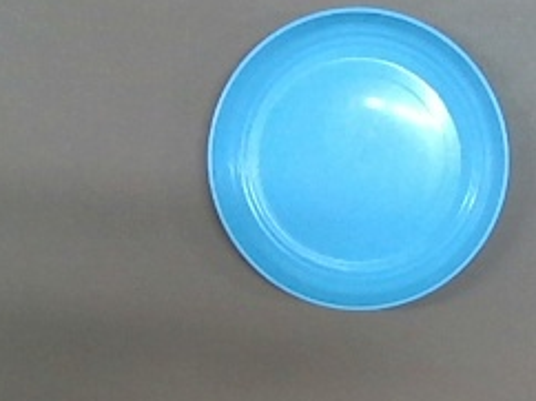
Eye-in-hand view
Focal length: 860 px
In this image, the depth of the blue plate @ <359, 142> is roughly 57.9 centimetres.
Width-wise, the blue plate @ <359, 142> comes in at 19.7 centimetres.
